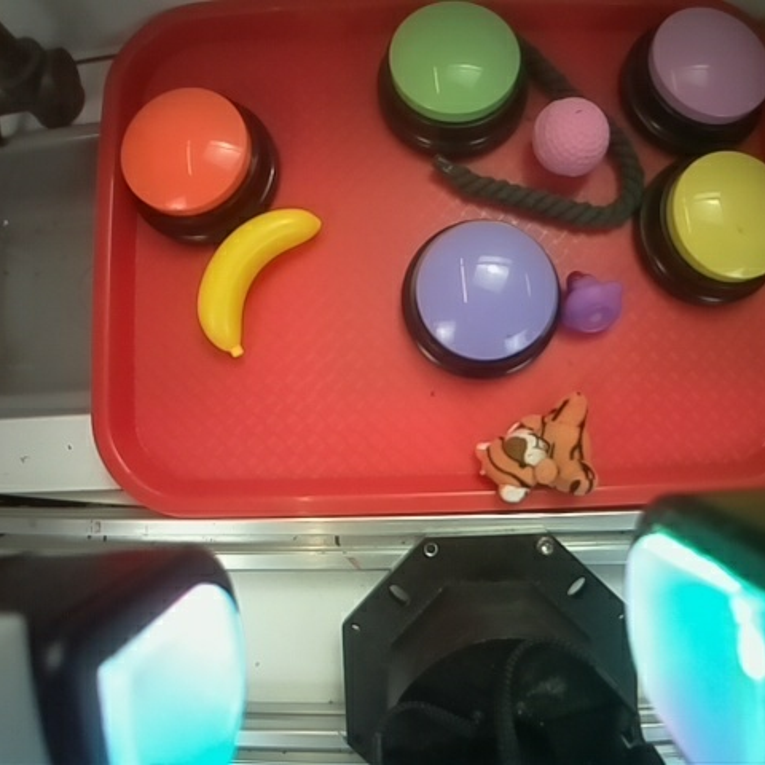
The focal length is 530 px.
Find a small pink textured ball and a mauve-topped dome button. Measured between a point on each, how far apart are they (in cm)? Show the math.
Small pink textured ball: at (569, 133), depth ≈ 26.5 cm
Mauve-topped dome button: at (708, 69), depth ≈ 27.2 cm
Gap across the image ≈ 9.1 cm
Depth gap = 27.2 − 26.5 = 0.7 cm
Distance = √(gap across the image² + depth gap²) = √(9.1² + 0.7²) = 9.1 cm
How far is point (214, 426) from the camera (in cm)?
29.6
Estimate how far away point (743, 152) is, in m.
0.30
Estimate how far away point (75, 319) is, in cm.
30.5
